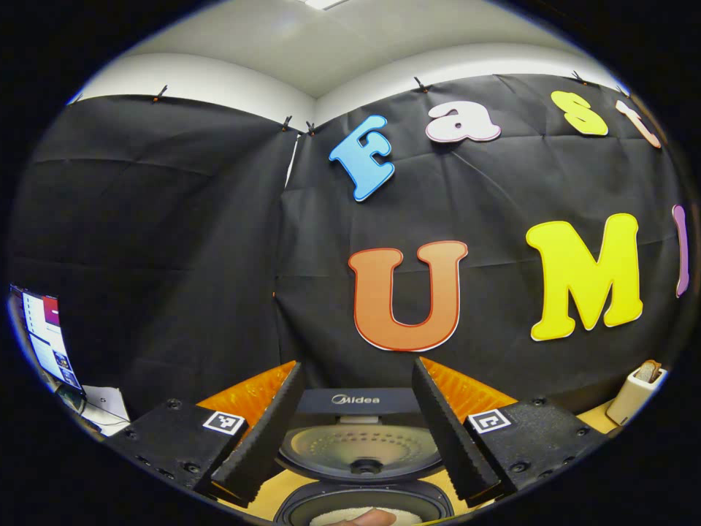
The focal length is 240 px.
**Camera-wise, the spot at (508, 219) or the spot at (241, 356), which is closer? Return JSON.**
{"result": "spot at (508, 219)"}

**the spot at (245, 130) or the spot at (201, 316) nearer to camera
Return JSON.**
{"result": "spot at (201, 316)"}

**Which is closer to the camera if you compare the spot at (468, 176) and the spot at (531, 269)? Return JSON.**
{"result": "spot at (531, 269)"}

